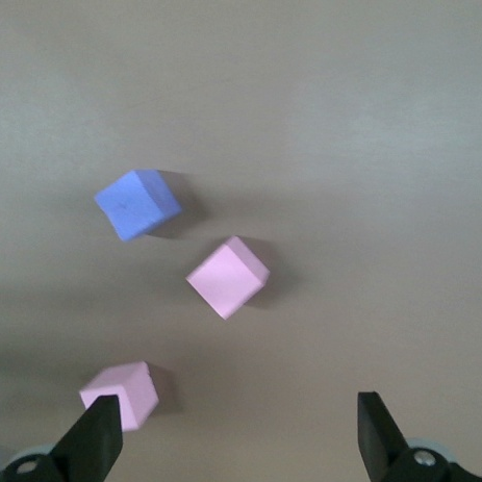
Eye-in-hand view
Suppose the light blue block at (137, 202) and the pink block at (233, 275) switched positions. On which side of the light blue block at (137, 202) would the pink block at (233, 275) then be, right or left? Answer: left
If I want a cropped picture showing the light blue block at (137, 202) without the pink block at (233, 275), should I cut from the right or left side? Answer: right
